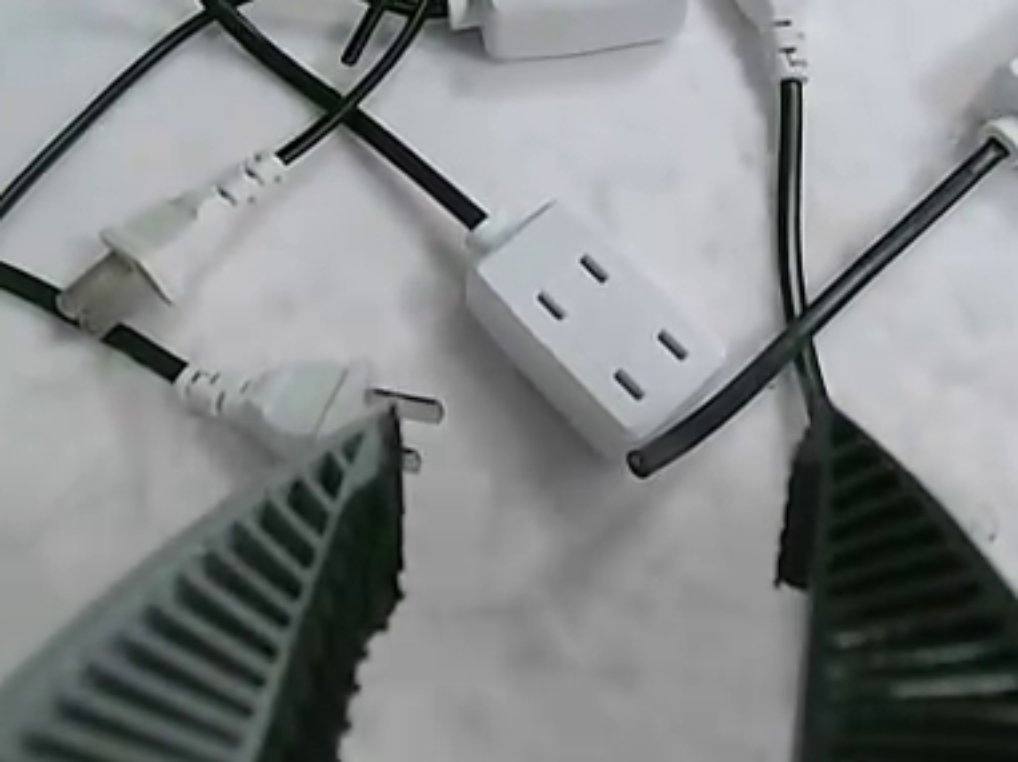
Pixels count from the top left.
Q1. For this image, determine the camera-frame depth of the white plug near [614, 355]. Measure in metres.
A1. 0.212m

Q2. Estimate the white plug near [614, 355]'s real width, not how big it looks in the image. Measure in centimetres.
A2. 2.7cm

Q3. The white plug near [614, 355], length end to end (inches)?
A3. 1.9in

